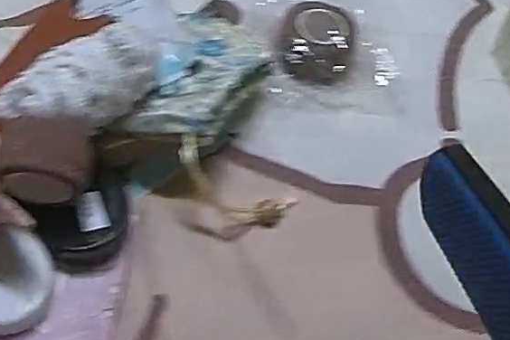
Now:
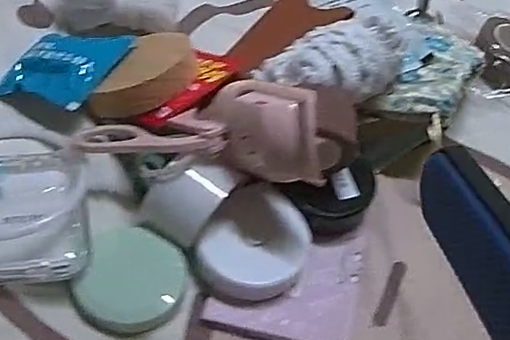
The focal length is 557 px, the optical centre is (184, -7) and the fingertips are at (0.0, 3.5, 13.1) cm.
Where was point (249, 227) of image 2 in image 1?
out of view
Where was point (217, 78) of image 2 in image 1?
out of view
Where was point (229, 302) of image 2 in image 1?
out of view
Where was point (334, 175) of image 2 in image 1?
[78, 206]
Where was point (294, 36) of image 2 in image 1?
[34, 57]
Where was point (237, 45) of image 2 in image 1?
[0, 65]
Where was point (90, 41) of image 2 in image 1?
out of view
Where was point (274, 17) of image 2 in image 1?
[37, 32]
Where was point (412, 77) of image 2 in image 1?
[172, 89]
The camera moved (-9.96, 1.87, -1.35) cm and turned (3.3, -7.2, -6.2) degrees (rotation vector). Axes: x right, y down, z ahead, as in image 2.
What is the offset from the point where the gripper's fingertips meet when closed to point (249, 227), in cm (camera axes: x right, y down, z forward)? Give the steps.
Match in image 1: out of view, so can't triangulate
Estimated depth ≈ 22.7 cm
Right of the camera ≈ 2.8 cm
Down from the camera ≈ 10.2 cm
From the fingertips = (right, down, depth) − fingertips = (2.8, 10.2, 22.7) − (0.0, 3.5, 13.1) = (2.8, 6.7, 9.6) cm
If I closed now, would that point be between the fingertips? no
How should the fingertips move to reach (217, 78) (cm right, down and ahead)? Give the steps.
Match in image 1: out of view, so can't triangulate
Estimated depth ≈ 28.7 cm
Right of the camera = (x − centre x) × depth / focal length = (217 − 184) × 28.7 / 557 = 1.7 cm
Down from the camera = (y − centre y) × depth / focal length = (78 − (-7)) × 28.7 / 557 = 4.4 cm
From the fingertips = (right, down, depth) − fingertips = (1.7, 4.4, 28.7) − (0.0, 3.5, 13.1) = (1.7, 0.9, 15.6) cm
If I closed now, would that point be between the fingertips? no
